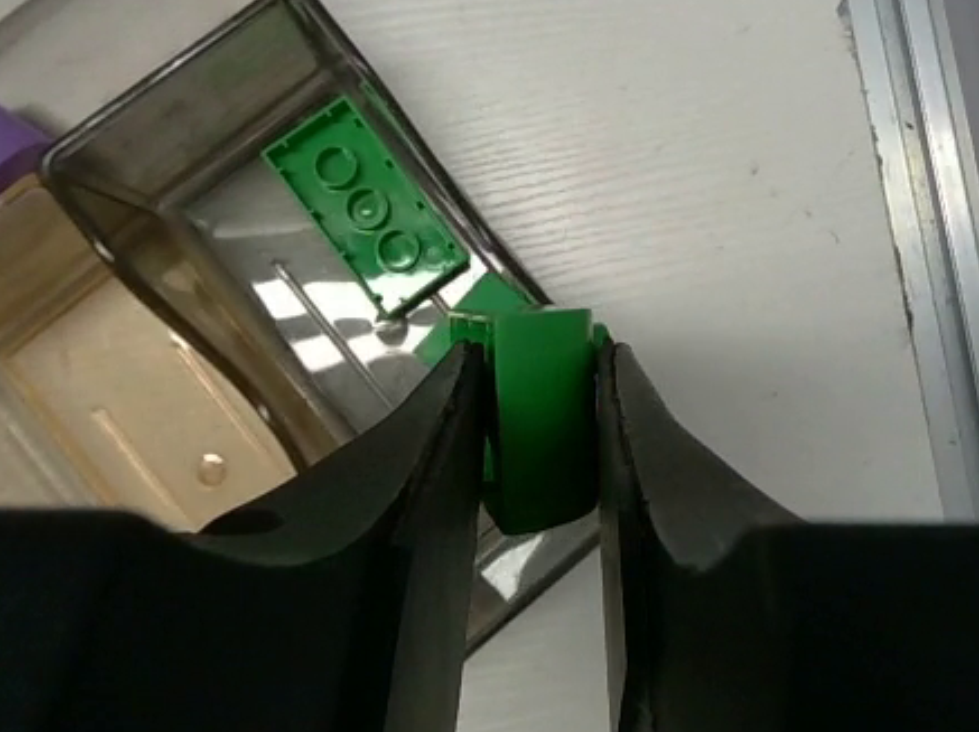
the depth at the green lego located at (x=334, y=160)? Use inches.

10.7

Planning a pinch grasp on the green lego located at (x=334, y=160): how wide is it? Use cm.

3.0

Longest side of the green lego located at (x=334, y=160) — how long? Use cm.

6.5

